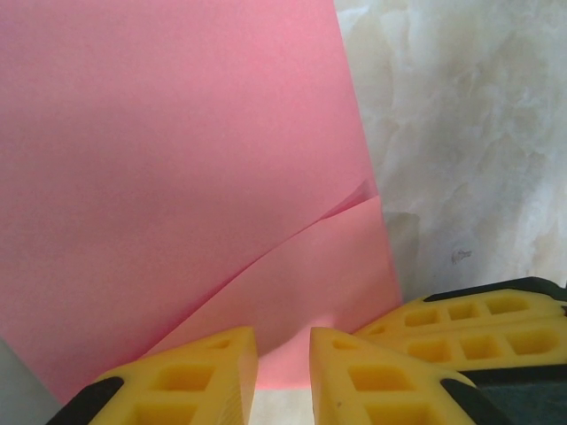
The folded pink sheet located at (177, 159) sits 7.4 centimetres from the camera.
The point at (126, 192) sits 6.9 centimetres from the camera.
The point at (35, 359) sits 6.6 centimetres from the camera.
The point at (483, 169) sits 14.2 centimetres from the camera.
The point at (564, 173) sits 18.9 centimetres from the camera.
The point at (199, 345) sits 7.7 centimetres from the camera.
